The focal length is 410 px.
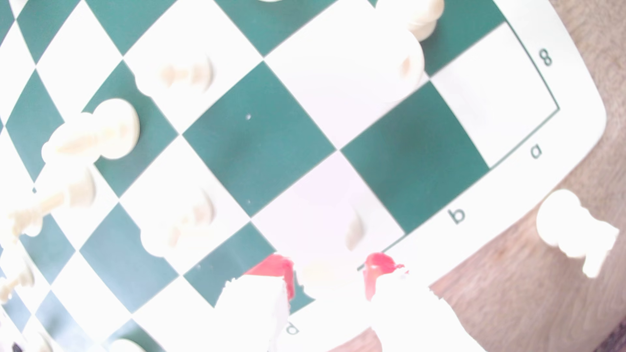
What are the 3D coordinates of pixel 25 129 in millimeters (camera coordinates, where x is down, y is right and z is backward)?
(-25, -135, -126)

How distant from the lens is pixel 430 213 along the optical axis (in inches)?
5.27

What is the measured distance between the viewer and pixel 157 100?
125 millimetres

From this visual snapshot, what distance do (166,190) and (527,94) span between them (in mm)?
132

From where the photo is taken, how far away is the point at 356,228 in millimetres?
132

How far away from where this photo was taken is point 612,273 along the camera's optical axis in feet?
0.46

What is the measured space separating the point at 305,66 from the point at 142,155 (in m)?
0.07

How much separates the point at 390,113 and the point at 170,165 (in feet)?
0.25

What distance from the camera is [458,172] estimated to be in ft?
0.43

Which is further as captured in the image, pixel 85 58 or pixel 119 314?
pixel 119 314

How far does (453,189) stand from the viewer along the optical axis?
13.2 cm

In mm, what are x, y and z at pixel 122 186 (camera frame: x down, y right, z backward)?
(1, -76, -132)

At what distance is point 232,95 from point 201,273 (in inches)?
2.58

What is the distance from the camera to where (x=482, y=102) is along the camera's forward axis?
0.409ft

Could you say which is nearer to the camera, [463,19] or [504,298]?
[463,19]

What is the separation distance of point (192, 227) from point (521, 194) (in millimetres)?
115

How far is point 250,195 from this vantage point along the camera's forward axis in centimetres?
13.3

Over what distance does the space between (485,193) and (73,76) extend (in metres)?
0.16

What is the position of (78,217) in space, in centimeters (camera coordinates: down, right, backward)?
(1.4, -10.3, -13.5)

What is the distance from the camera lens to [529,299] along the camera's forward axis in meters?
0.14
